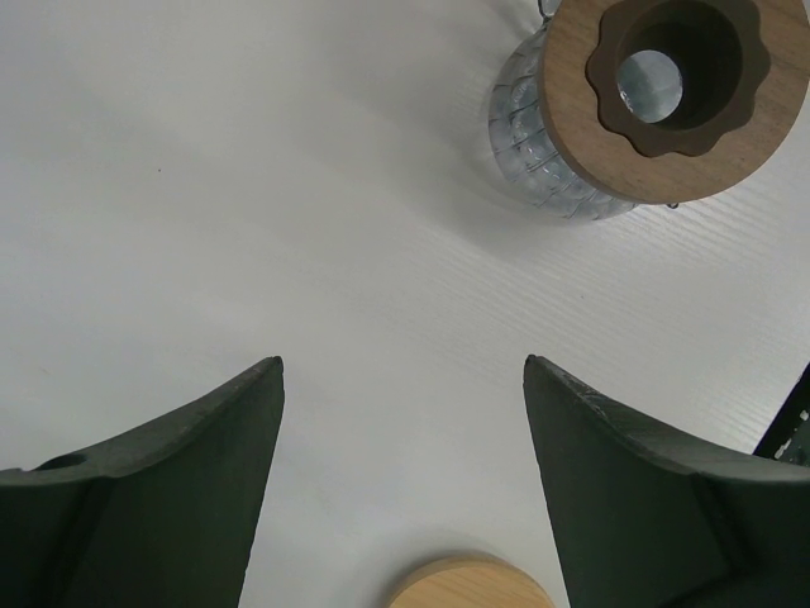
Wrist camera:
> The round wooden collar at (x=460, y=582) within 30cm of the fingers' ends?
Yes.
